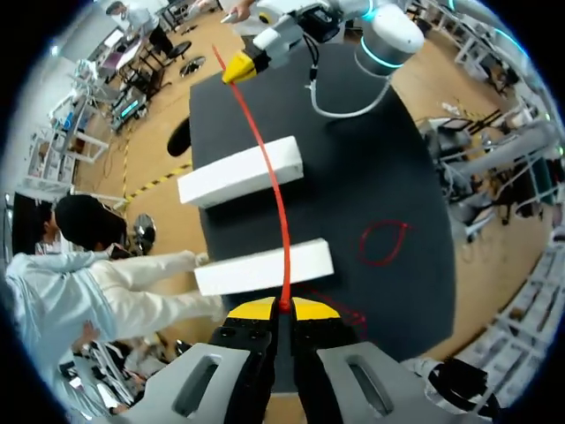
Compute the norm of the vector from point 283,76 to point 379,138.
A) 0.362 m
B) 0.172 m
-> A
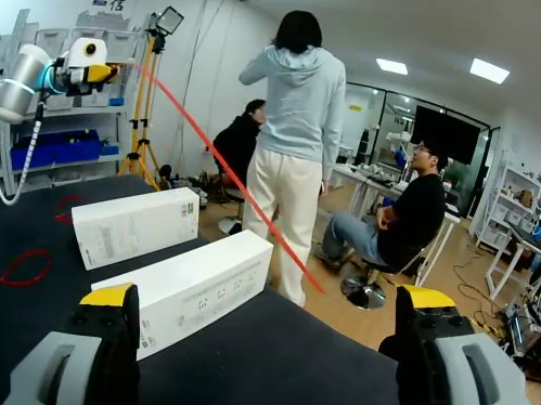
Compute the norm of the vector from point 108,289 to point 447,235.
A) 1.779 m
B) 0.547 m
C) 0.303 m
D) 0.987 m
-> A
